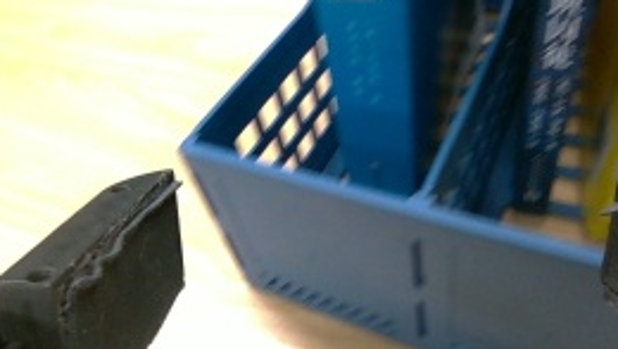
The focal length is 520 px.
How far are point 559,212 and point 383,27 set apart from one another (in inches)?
5.28

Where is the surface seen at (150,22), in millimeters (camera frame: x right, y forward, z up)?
(-129, 433, 126)

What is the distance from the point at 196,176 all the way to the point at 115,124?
18.7cm

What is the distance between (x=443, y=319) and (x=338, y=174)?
0.108 m

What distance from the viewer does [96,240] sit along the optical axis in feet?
0.235

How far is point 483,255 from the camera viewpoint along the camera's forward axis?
136mm

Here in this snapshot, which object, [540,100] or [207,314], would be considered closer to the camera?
[540,100]

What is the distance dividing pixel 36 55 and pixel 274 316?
1.074ft

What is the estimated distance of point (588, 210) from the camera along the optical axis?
8.61 inches

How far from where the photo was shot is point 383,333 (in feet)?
0.686

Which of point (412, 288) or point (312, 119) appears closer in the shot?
point (412, 288)

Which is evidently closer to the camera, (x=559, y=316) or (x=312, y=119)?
(x=559, y=316)

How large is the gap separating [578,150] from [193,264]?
0.199 m

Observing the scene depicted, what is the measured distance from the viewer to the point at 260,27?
39.6 cm

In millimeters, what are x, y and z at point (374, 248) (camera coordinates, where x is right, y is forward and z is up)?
(21, 163, -23)

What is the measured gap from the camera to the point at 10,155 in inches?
13.57

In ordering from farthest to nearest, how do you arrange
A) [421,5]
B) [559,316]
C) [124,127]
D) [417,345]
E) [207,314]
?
[124,127] → [207,314] → [417,345] → [421,5] → [559,316]

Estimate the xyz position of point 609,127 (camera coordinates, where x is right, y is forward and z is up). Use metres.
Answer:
(0.124, 0.202, 0.019)

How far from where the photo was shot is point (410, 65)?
0.535 feet

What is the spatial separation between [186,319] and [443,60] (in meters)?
0.160

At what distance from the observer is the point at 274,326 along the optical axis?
0.225 metres

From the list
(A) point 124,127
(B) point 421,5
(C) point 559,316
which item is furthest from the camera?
(A) point 124,127

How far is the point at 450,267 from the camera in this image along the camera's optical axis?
149mm
